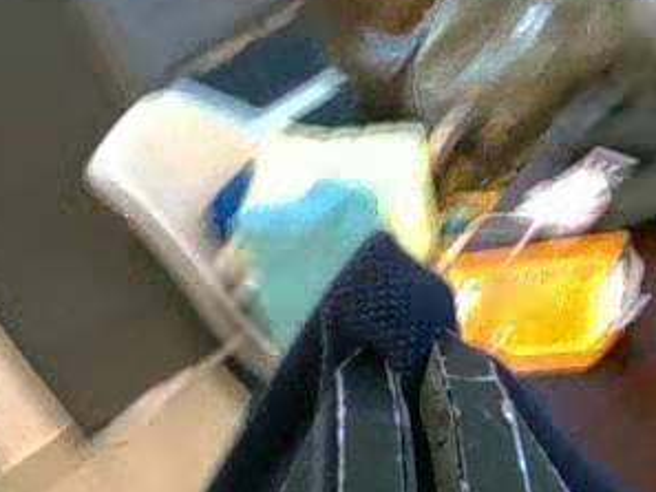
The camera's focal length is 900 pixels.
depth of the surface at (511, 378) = 9.6 cm
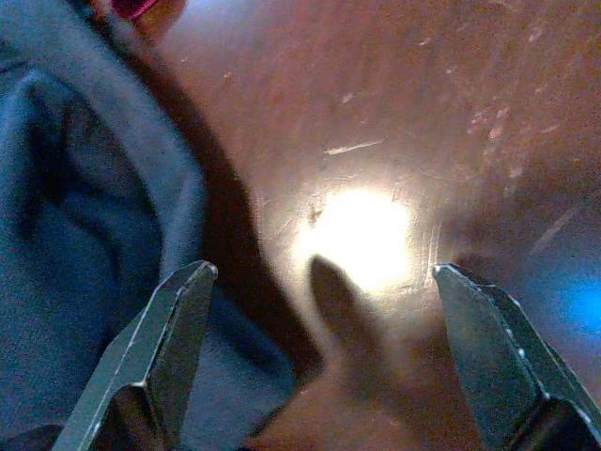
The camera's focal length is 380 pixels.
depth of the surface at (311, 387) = 15.3 cm
